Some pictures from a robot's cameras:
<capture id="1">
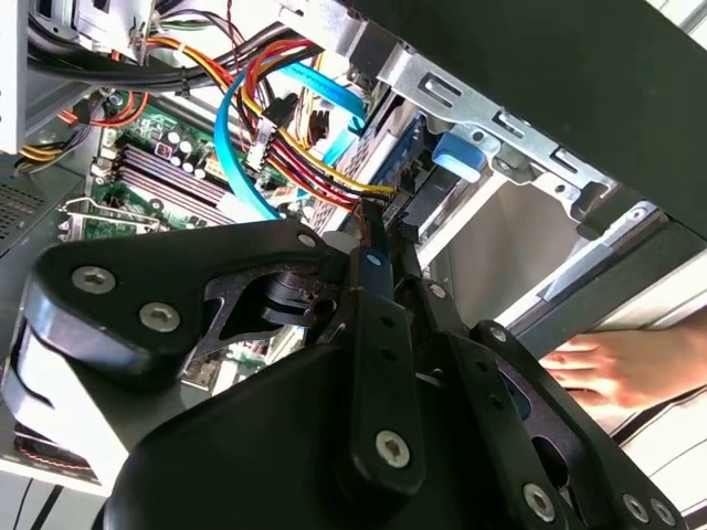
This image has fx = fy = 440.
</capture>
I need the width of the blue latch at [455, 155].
Just about 0.011 m.
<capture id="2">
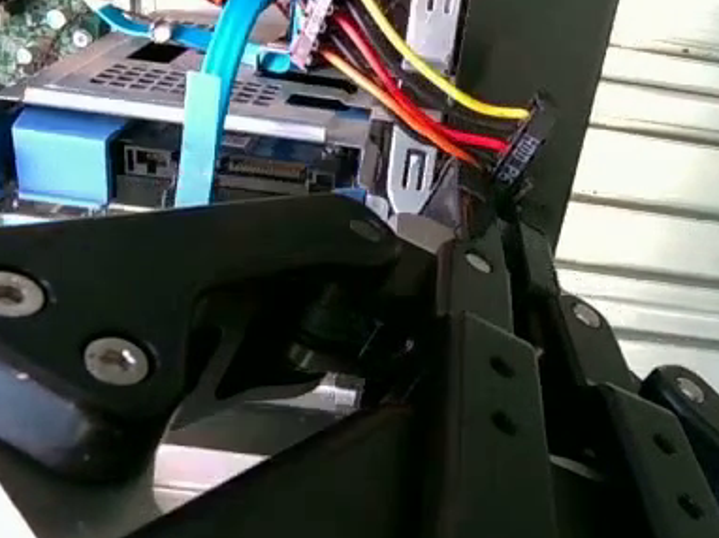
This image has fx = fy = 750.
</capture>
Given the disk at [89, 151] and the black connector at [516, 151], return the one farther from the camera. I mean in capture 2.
The disk sits farther back.
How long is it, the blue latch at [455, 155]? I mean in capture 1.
Roughly 0.017 m.
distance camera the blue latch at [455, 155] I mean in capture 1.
Estimated at 0.142 m.
